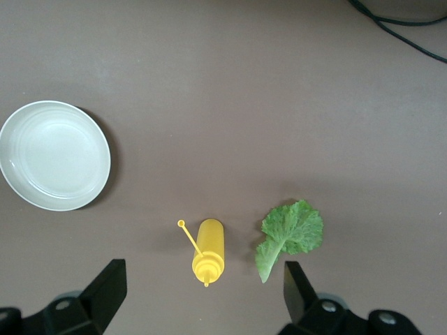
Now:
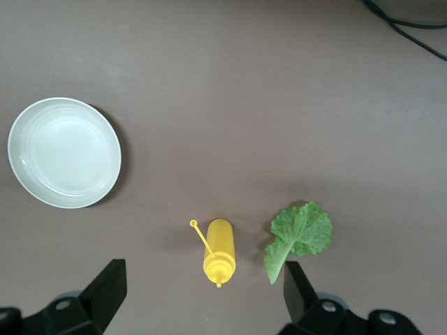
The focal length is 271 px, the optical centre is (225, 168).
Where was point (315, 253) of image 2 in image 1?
[306, 252]
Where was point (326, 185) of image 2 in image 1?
[316, 184]
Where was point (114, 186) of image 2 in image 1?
[105, 188]
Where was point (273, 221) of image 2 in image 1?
[264, 220]
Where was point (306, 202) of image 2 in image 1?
[297, 201]
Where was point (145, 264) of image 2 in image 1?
[137, 266]
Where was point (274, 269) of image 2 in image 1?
[265, 268]
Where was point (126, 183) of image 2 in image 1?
[117, 184]
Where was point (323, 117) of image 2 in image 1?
[312, 115]
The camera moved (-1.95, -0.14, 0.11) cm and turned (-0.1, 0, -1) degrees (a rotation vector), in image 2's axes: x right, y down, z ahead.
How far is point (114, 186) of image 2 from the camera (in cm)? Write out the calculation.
In image 1: (105, 188)
Lens distortion: small
Without the rotation = (105, 188) rotated by (0.1, 0, 1) degrees = (105, 185)
Disparity in x = 105 - 114 = -9 px, too small to triangulate
Estimated depth ≈ 51.2 cm
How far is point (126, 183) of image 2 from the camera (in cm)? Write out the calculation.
In image 1: (117, 184)
Lens distortion: small
Without the rotation = (117, 184) rotated by (0.1, 0, 1) degrees = (117, 182)
Disparity in x = 117 - 126 = -9 px, too small to triangulate
Estimated depth ≈ 51.0 cm
